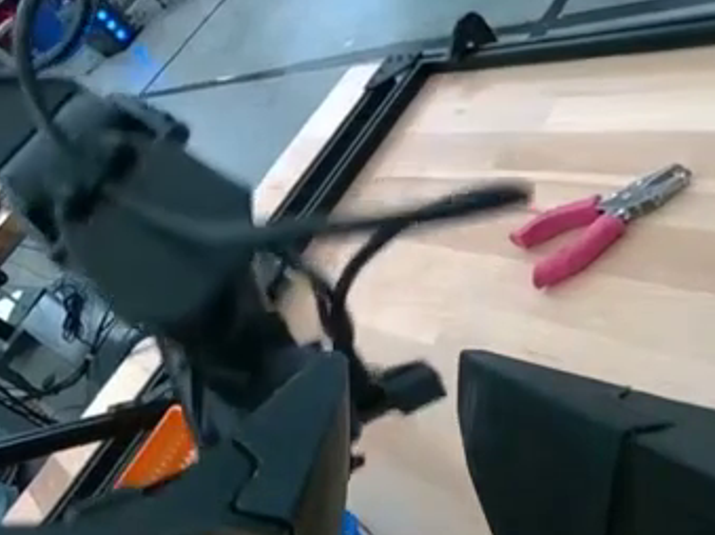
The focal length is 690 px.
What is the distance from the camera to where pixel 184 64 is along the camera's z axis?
15.527 feet

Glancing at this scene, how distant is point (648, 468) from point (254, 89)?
12.478ft

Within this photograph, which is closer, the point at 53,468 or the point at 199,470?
the point at 199,470

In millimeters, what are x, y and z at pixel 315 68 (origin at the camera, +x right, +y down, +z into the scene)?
(-209, -982, 3376)

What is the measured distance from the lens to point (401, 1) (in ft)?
10.77

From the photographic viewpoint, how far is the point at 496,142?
667 millimetres

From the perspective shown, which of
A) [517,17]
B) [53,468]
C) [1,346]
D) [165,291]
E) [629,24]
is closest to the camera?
[165,291]

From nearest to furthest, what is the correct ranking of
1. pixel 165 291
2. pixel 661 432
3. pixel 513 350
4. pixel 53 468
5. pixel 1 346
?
1. pixel 661 432
2. pixel 165 291
3. pixel 513 350
4. pixel 53 468
5. pixel 1 346

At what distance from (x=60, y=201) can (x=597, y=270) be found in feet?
1.23

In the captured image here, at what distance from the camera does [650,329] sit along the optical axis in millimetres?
444

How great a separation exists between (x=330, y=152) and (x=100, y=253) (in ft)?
1.91

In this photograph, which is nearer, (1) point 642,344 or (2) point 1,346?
(1) point 642,344

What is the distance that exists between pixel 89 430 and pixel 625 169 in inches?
20.70

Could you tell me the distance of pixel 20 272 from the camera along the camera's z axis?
3305mm

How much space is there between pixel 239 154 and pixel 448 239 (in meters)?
2.73

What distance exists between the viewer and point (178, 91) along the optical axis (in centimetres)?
440.0

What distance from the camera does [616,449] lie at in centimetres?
6.6

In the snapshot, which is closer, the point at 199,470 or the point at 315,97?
the point at 199,470

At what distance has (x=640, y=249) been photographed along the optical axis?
0.49 metres

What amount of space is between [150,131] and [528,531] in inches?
8.93

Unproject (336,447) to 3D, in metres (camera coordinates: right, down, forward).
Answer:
(-0.003, 0.022, 0.084)

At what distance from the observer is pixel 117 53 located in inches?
230.94

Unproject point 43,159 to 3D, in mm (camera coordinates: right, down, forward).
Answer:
(-128, -44, 276)
